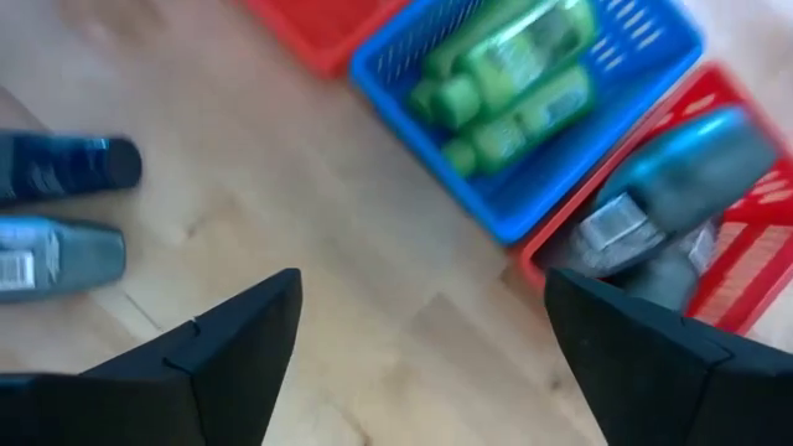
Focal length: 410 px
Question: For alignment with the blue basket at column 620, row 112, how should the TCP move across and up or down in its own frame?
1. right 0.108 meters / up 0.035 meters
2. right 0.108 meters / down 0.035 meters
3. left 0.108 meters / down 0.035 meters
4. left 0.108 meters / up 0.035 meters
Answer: 1

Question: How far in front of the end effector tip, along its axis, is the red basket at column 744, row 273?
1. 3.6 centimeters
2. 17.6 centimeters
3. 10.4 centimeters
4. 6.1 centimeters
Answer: 3

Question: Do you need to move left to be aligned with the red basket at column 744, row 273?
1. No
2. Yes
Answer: 1

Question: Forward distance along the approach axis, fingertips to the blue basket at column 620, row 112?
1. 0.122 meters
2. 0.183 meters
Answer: 1

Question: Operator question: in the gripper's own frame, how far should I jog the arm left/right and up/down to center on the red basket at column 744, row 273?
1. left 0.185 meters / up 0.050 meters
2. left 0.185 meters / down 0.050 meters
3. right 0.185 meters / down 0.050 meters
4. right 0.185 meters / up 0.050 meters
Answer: 3

